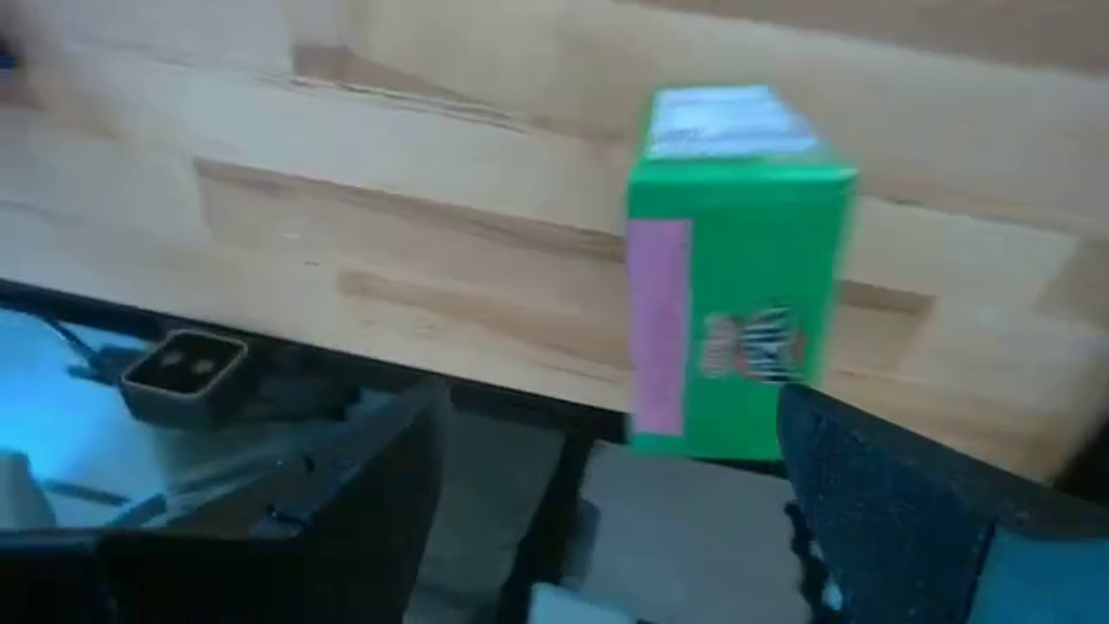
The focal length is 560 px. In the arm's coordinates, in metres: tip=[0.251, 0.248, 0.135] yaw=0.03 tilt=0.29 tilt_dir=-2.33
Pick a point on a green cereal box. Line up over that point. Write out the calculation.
Green cereal box: at (737, 278)
Spot straight below the gripper: (629, 358)
Error right in the image ≈ 0.020 m
Error up in the image ≈ 0.020 m
Image right, in the arm's axes = (cos(yaw), sin(yaw)) = (cos(0.03), sin(0.03)) = (1.000, 0.030)
Image up, in the arm's axes = (-sin(yaw), cos(yaw)) = (-0.030, 1.000)
Move = error right × image right + error up × image up = 0.020 × (1.000, 0.030) + 0.020 × (-0.030, 1.000) = (0.019, 0.021) m
Target = tip + move = (0.251, 0.248) + (0.019, 0.021) = (0.270, 0.269) m
Length of the move = √(0.019² + 0.021²) = 0.028 m
Lined up to begin with (within 0.02 m)? 0.028 ≥ 0.02, so no
